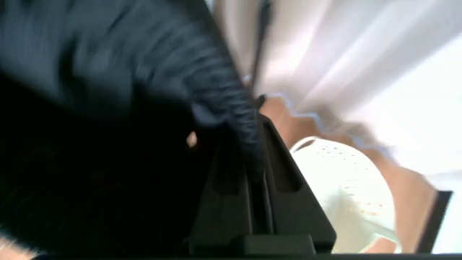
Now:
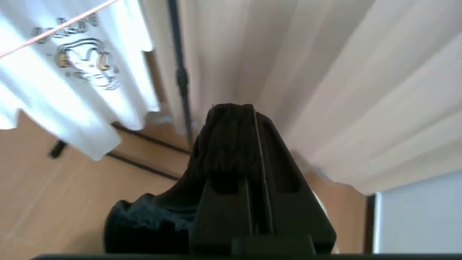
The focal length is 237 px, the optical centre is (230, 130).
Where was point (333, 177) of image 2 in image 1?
[401, 160]
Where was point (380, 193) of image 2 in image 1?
[460, 190]
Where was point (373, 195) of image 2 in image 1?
[449, 191]
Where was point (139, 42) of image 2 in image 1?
out of view
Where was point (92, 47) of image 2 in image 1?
out of view
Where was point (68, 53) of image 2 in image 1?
out of view
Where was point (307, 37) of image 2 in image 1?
out of view
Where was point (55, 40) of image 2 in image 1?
out of view
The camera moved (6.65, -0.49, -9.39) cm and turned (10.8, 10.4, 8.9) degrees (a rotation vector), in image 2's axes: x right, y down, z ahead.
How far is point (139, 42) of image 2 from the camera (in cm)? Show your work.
Match in image 1: out of view, so can't triangulate
Depth ≈ 76.4 cm
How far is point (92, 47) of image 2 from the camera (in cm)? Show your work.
Match in image 1: out of view, so can't triangulate
Depth ≈ 63.1 cm
